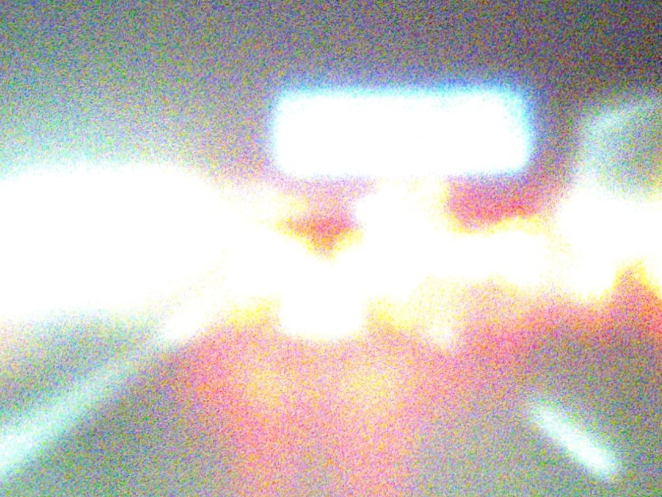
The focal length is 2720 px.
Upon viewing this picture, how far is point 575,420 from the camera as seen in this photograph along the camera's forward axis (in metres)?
21.0

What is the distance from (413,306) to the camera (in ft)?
94.6

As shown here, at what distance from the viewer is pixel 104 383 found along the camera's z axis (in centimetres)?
2569

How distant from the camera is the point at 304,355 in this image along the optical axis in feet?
94.1

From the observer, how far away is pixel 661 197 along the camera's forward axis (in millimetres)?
47765

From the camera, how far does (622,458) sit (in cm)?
1769

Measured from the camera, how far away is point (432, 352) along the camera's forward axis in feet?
94.6

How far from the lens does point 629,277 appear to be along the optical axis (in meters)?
58.2
